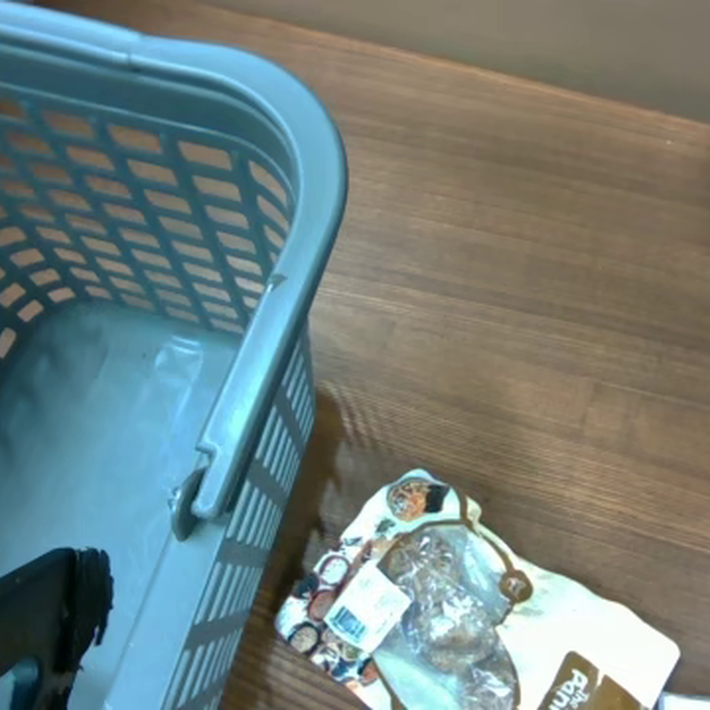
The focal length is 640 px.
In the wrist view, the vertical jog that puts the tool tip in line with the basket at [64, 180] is 0.5 cm up.
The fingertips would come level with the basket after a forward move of 28.7 cm.
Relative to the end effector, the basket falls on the left.
